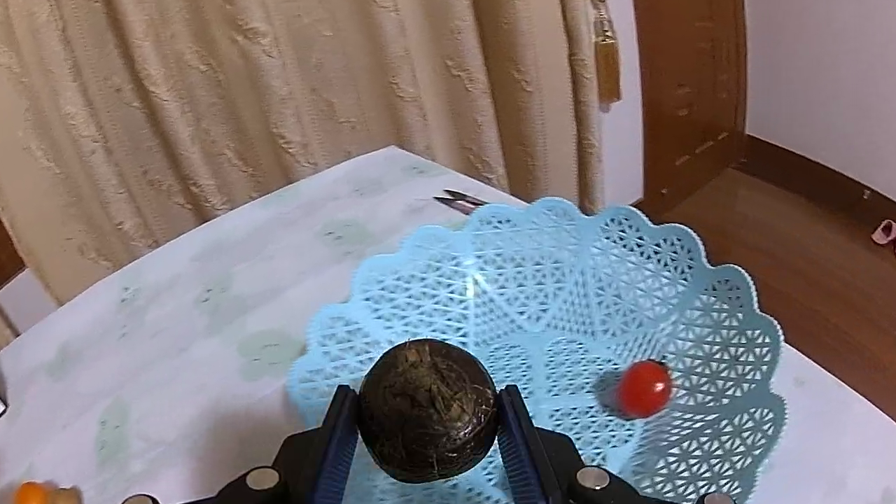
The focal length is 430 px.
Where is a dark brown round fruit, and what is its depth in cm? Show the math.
Location: (426, 398)
Edges: (428, 339), (428, 481)
Apparent size = 481 - 339 = 142 px
True size ≈ 3.9 cm
Depth = focal length · true size / apparent size = 430 · 3.9 / 142 = 11.8 cm
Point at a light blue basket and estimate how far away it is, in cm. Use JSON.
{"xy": [558, 297], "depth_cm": 24.8}
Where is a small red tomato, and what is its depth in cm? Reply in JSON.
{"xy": [644, 388], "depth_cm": 17.2}
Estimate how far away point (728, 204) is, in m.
1.571
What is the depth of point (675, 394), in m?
0.178
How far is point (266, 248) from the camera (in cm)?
41.4
